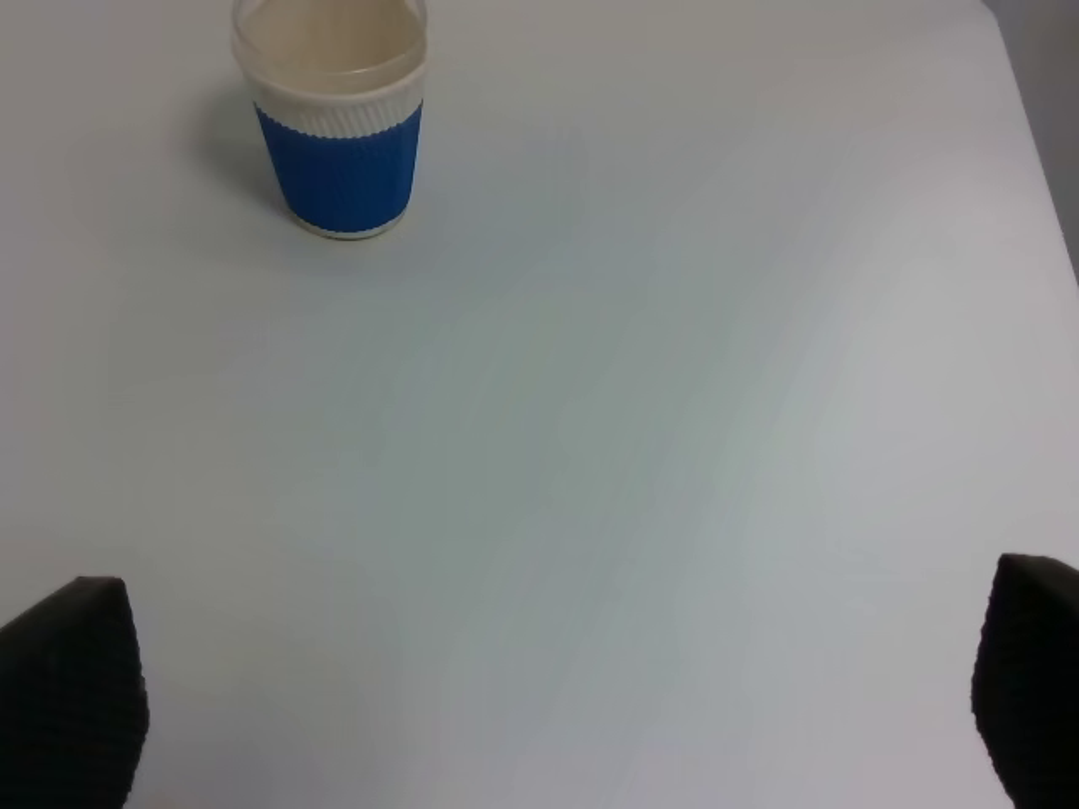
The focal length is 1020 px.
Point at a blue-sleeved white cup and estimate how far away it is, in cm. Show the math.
Position in the image: (339, 127)
Endpoints: (258, 119), (418, 119)
Size in the image = 418 − 258 = 160 px
Physical size ≈ 5.1 cm
Distance from the camera = focal length × physical size / size in the image = 1020 × 5.1 / 160 = 32.5 cm
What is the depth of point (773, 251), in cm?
39.8
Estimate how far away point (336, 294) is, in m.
0.359
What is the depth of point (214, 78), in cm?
41.7
